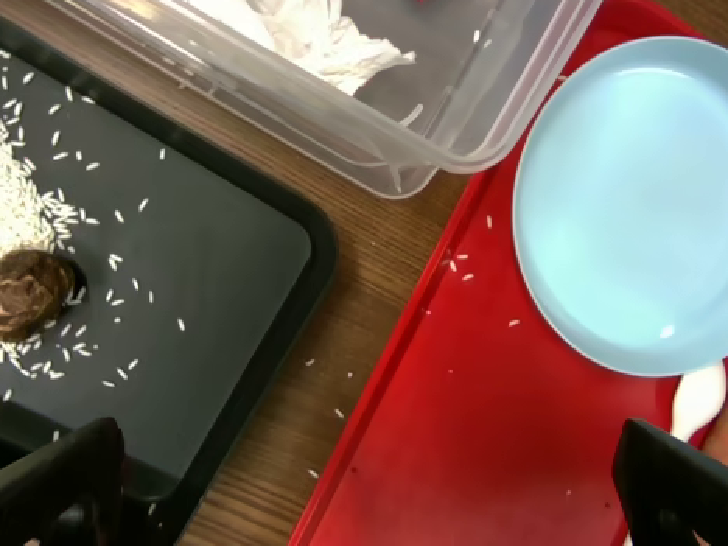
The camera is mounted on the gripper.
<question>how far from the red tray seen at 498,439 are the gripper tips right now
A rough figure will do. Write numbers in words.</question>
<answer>two hundred seventeen millimetres</answer>
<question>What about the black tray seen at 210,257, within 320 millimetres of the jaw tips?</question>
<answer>yes</answer>
